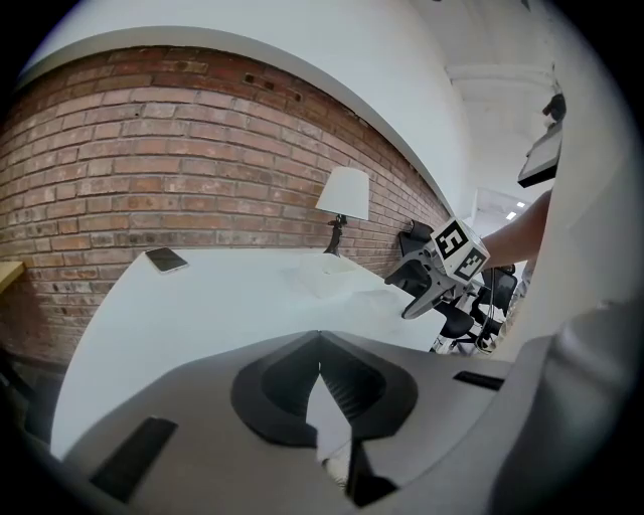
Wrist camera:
Question: Estimate the distance between the camera and the surface at 235,145.
Answer: The surface at 235,145 is at a depth of 39.5 centimeters.

Question: Length of the straight line joining the surface at 353,283 and the surface at 235,145?
Answer: The surface at 235,145 lies at a distance from the surface at 353,283 of about 60.3 centimeters.

Question: Which is at less depth: the surface at 209,181 or the surface at 410,324?
Answer: Of the surface at 209,181 and the surface at 410,324, the shallower in depth is the surface at 410,324.

Question: Please report the distance between the lens and the surface at 270,242.
Answer: From the lens, the surface at 270,242 is about 60.5 centimeters away.

Question: The surface at 209,181 is how far from the surface at 270,242?
Answer: The distance of the surface at 270,242 from the surface at 209,181 is about 31.7 centimeters.

